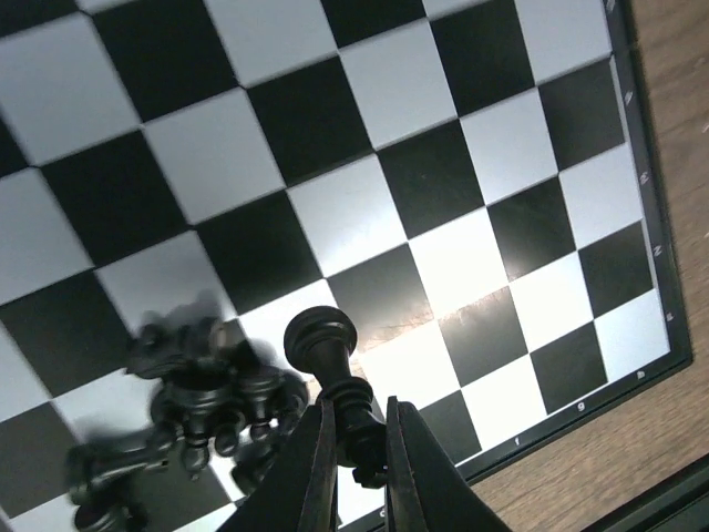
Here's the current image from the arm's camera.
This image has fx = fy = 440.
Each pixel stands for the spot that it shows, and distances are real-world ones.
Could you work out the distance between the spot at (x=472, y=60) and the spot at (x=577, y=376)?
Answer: 5.2 in
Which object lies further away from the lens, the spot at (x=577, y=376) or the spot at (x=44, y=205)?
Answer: the spot at (x=577, y=376)
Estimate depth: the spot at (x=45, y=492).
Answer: 5.6 in
